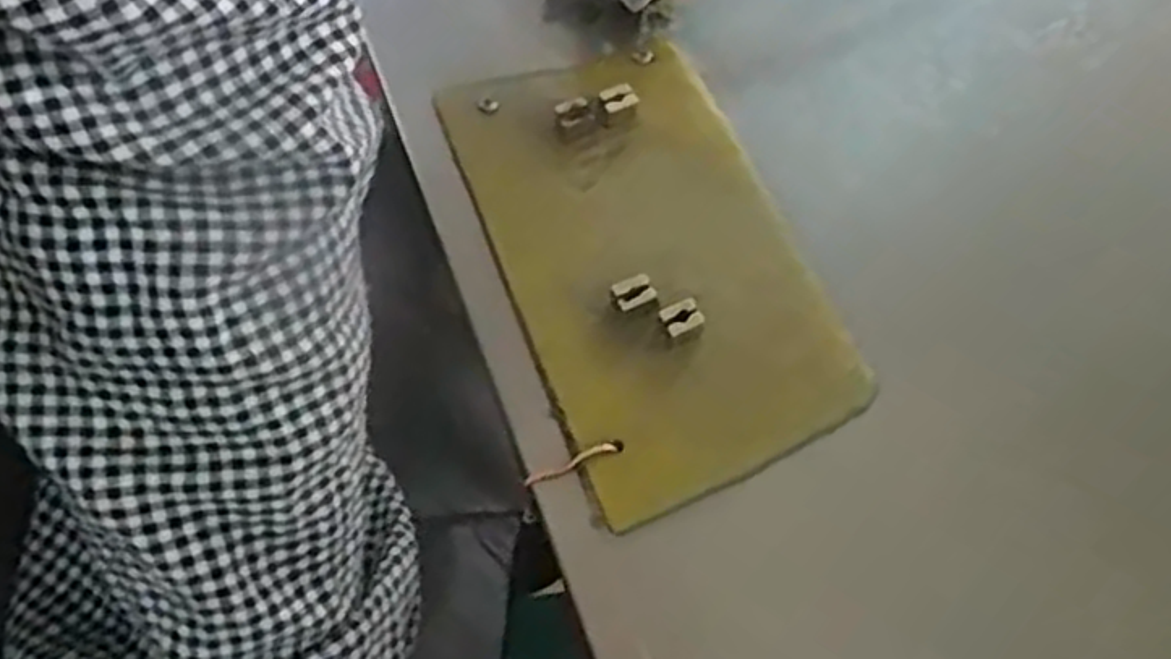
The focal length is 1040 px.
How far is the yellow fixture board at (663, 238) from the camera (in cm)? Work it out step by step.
Opposite edges: (565, 67), (750, 476)
True span ≈ 15.1 cm
Span in pixels = √((750 - 565)² + (476 - 67)²) = 449 px
Depth = focal length · true span / span in pixels = 1040 · 15.1 / 449 = 35.0 cm
